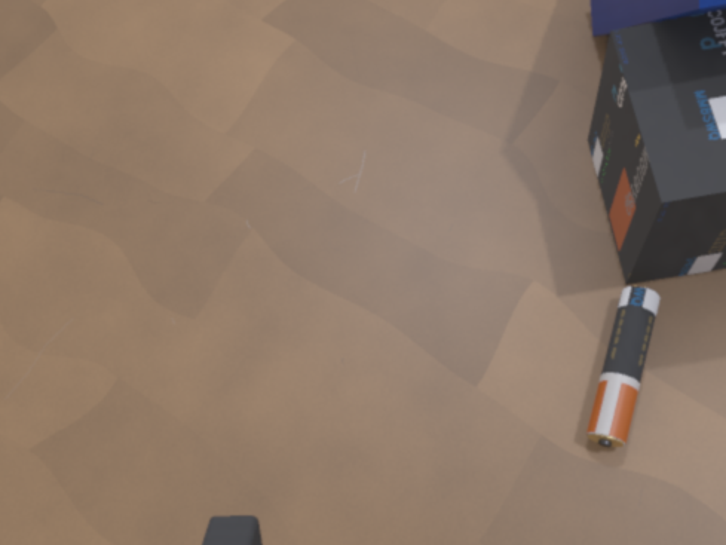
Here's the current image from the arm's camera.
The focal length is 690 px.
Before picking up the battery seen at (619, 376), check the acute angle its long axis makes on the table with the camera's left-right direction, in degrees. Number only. 70
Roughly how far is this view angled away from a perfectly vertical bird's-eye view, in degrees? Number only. 27
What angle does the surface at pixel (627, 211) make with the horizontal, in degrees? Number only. 90
